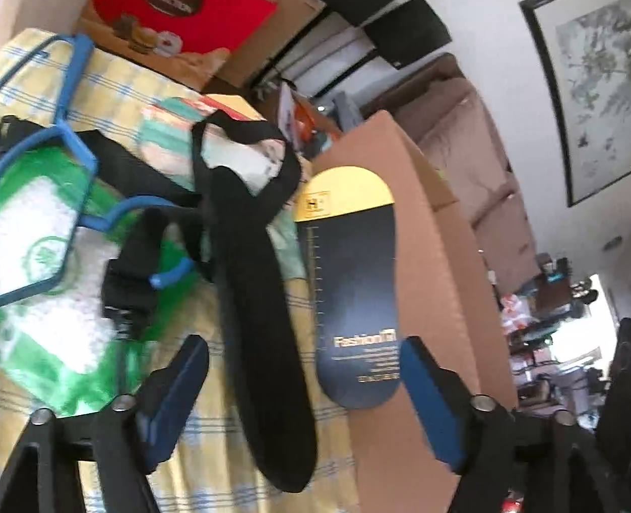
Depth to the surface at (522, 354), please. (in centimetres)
Maybe 308.0 cm.
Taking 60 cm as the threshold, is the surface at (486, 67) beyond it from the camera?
yes
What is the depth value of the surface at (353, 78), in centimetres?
It's roughly 102.3 cm from the lens.
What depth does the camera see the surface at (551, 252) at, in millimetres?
2364 mm, roughly.
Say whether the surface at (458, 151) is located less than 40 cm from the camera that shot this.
no
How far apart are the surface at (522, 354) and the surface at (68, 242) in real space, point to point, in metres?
Close to 4.167 m.
